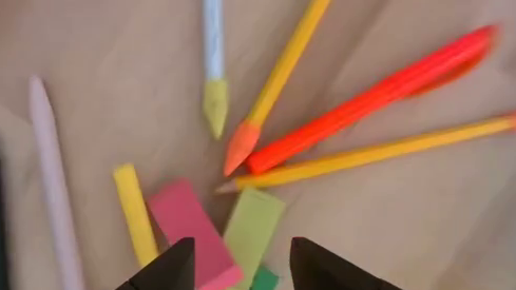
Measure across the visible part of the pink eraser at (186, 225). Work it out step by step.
True size ≈ 4.9 cm
Endpoints: (164, 188), (224, 289)
Apparent size = sqrt((224 - 164)^2 + (289 - 188)^2) = 117 px
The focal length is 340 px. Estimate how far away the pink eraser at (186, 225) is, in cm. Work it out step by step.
Depth = focal length * true size / apparent size = 340 * 4.9 / 117 = 14.2 cm
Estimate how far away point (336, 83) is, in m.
0.156
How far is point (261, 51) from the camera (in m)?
0.148
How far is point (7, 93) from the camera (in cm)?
13.3
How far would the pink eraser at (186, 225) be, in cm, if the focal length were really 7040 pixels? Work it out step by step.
Depth = focal length * true size / apparent size = 7040 * 4.9 / 117 = 294.8 cm
